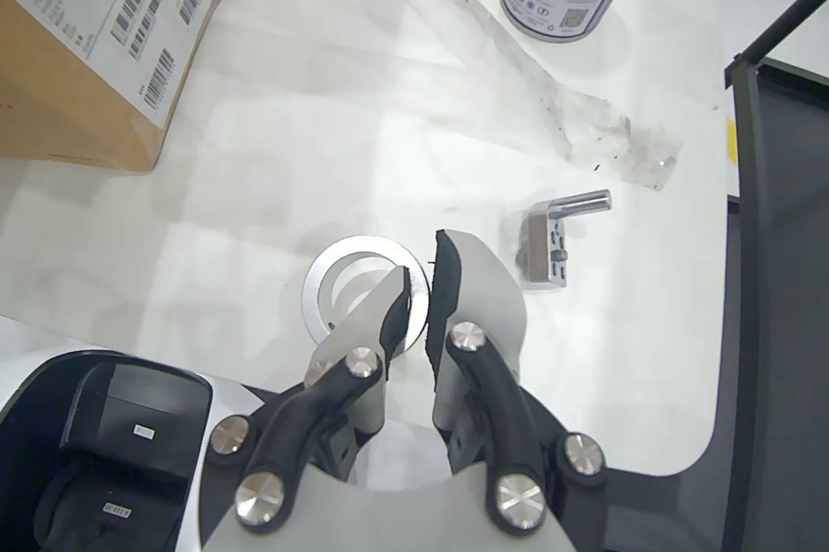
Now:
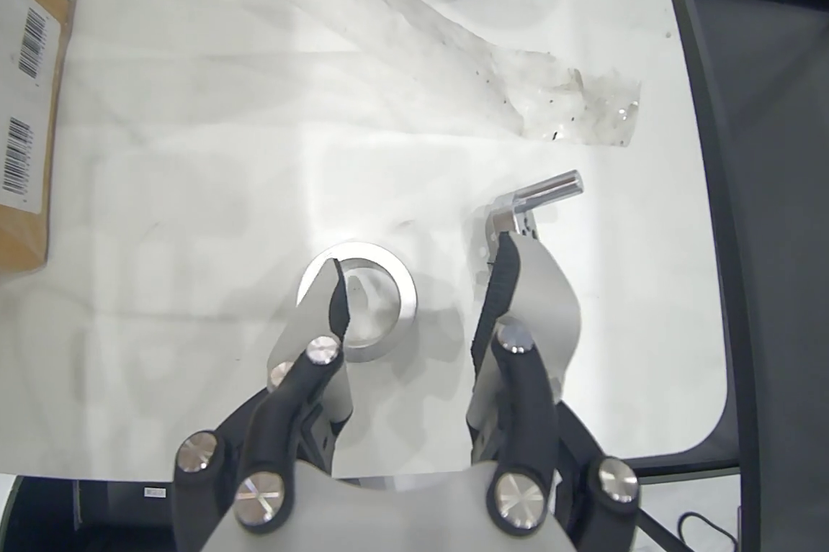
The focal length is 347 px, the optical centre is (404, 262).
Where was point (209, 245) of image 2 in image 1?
[286, 188]
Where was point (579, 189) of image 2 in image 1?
[607, 206]
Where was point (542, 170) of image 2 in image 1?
[580, 193]
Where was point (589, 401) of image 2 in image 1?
[580, 405]
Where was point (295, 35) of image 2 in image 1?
[398, 42]
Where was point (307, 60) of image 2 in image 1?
[403, 63]
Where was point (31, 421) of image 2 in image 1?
[93, 295]
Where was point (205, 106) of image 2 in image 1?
[313, 80]
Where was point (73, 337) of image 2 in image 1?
[154, 234]
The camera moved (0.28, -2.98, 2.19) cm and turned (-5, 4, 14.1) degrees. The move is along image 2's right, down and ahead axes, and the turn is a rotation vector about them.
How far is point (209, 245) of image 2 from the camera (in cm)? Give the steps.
Same point in image 1: (286, 188)
Lens distortion: small
Corrected for the turn = (286, 188) rotated by (5, -4, -14.1) degrees = (237, 189)
Parallax in y = 189 - 245 = -56 px
Pixels from centre = 189 - 262 = -73 px
Depth = (focal length * move down - pixels from centre * move ahead) / parallax = (347 * (-2.98) - (-73) * 2.19) / (-56) = (-1034.06 - (-159.87)) / (-56) = -874.19 / (-56) = 15.6 cm
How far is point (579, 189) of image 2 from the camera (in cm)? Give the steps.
Same point in image 1: (607, 206)
Lens distortion: small
Corrected for the turn = (607, 206) rotated by (5, -4, -14.1) degrees = (557, 133)
Parallax in y = 133 - 189 = -56 px
Pixels from centre = 133 - 262 = -129 px
Depth = (focal length * move down - pixels from centre * move ahead) / parallax = (347 * (-2.98) - (-129) * 2.19) / (-56) = (-1034.06 - (-282.51)) / (-56) = -751.55 / (-56) = 13.4 cm
